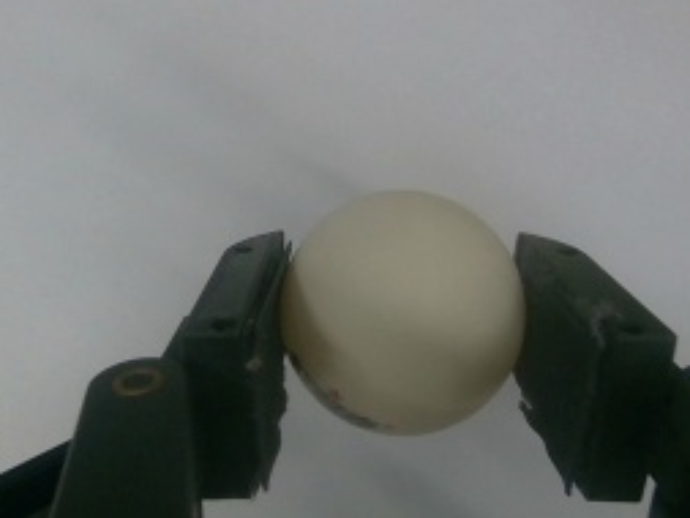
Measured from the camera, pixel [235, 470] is 7.6 cm away.
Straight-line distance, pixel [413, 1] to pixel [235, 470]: 20.1 cm.
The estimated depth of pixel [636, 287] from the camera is 19.7 cm.
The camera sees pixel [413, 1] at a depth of 22.7 cm.
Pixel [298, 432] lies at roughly 17.0 cm from the camera.
